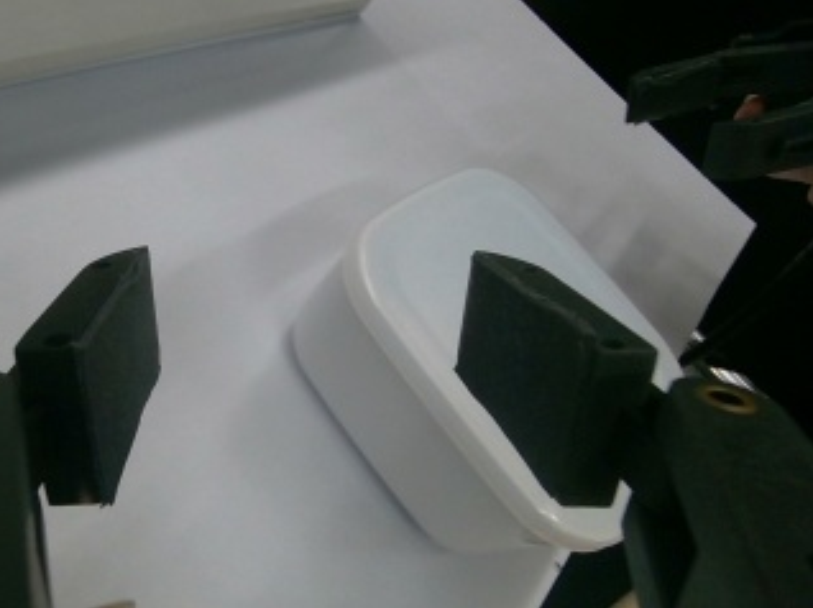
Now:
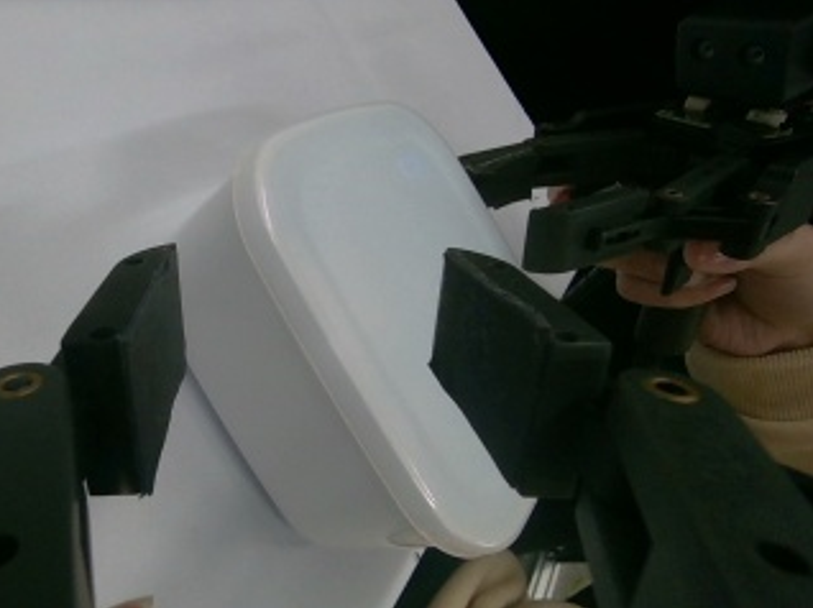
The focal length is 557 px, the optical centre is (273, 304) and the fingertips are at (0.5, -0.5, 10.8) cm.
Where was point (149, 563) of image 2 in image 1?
[276, 573]
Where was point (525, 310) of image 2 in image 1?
[566, 316]
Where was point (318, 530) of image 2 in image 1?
[449, 534]
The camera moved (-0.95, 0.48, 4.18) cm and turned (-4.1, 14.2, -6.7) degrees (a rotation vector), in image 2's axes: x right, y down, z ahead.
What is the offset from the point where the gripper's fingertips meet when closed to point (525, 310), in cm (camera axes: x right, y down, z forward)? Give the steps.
Same point in image 1: (566, 316)
Lens distortion: small
With the camera's turn undone = (566, 316) rotated by (4.1, -14.2, 6.7) degrees = (406, 300)
Parallax in x = 406 - 525 = -119 px
Pixels from centre = 406 - 273 = 133 px
Depth = (focal length * move right - pixels from centre * move ahead) / parallax = (557 * (-0.95) - 133 * 4.18) / (-119) = (-529.15 - 555.94) / (-119) = -1085.09 / (-119) = 9.1 cm
Right of the camera = (x - centre x) * depth / focal length = (525 - 273) * 9.1 / 557 = 4.1 cm
Down from the camera = (y - centre y) * depth / focal length = (310 - 304) * 9.1 / 557 = 0.1 cm
Offset = (right, down, depth) - fingertips = (4.1, 0.1, 9.1) - (0.5, -0.5, 10.8) = (3.6, 0.6, -1.7) cm
Between the fingers? maybe
